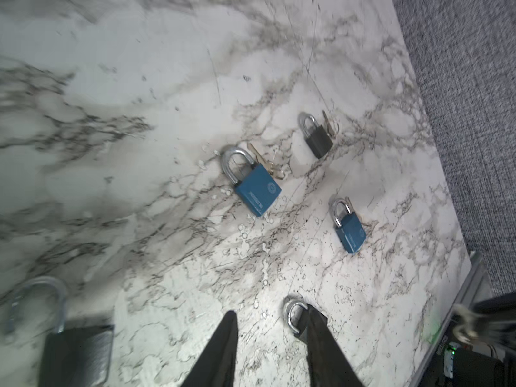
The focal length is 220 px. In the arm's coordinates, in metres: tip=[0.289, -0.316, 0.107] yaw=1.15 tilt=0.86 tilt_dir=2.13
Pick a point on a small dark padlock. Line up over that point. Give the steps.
Small dark padlock: at (318, 140)
Going straight down, the gripper lands at: (269, 323)
Gap right in the image ~ 0.128 m
Gap up in the image ~ 0.149 m
Image right, in the arm's axes = (cos(yaw), sin(yaw)) = (cos(1.15), sin(1.15)) = (0.408, 0.913)
Image up, in the arm's axes = (-sin(yaw), cos(yaw)) = (-0.913, 0.408)
Move = gap right * image right + gap up * image up = 0.128 * (0.408, 0.913) + 0.149 * (-0.913, 0.408) = (-0.084, 0.178) m
New position = tip + move = (0.289, -0.316) + (-0.084, 0.178) = (0.205, -0.138) m
Length of the move = sqrt((-0.084)**2 + 0.178**2) = 0.197 m
Lined up already (within 0.02 m)? 0.197 >= 0.02, so no
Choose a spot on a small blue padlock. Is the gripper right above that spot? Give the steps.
Small blue padlock: at (258, 190)
Going straight down, the gripper lands at: (269, 323)
Gap right in the image ~ 0.044 m, after correcting for the viewing angle (in raw pixels, the point is left of the landing spot)
Gap up in the image ~ 0.080 m
Image right, in the arm's axes = (cos(yaw), sin(yaw)) = (cos(1.15), sin(1.15)) = (0.408, 0.913)
Image up, in the arm's axes = (-sin(yaw), cos(yaw)) = (-0.913, 0.408)
Move = gap right * image right + gap up * image up = 0.044 * (0.408, 0.913) + 0.080 * (-0.913, 0.408) = (-0.055, 0.073) m
New position = tip + move = (0.289, -0.316) + (-0.055, 0.073) = (0.234, -0.243) m
Length of the move = sqrt((-0.055)**2 + 0.073**2) = 0.091 m
Lined up (within 0.02 m)? 0.091 >= 0.02, so no
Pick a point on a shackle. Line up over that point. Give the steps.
Shackle: at (233, 149)
Going straight down, the gripper lands at: (269, 323)
Gap right in the image ~ 0.019 m, after correcting for the viewing angle (in raw pixels, the point is left of the landing spot)
Gap up in the image ~ 0.114 m
Image right, in the arm's axes = (cos(yaw), sin(yaw)) = (cos(1.15), sin(1.15)) = (0.408, 0.913)
Image up, in the arm's axes = (-sin(yaw), cos(yaw)) = (-0.913, 0.408)
Move = gap right * image right + gap up * image up = 0.019 * (0.408, 0.913) + 0.114 * (-0.913, 0.408) = (-0.096, 0.064) m
New position = tip + move = (0.289, -0.316) + (-0.096, 0.064) = (0.193, -0.252) m
Length of the move = sqrt((-0.096)**2 + 0.064**2) = 0.115 m
Lined up already (within 0.02 m)? 0.115 >= 0.02, so no
